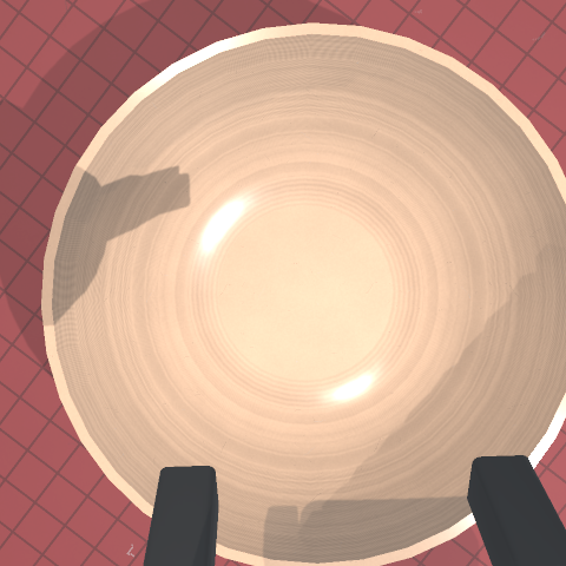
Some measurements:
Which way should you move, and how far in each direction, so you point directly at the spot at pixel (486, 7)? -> right by 68 millimetres / up by 55 millimetres
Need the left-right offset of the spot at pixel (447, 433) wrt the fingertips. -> right by 48 millimetres
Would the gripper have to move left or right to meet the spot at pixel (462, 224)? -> right
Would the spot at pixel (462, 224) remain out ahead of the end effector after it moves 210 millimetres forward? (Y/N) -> N
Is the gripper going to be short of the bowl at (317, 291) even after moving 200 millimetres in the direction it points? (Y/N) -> N
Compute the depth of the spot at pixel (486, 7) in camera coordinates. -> 228 millimetres
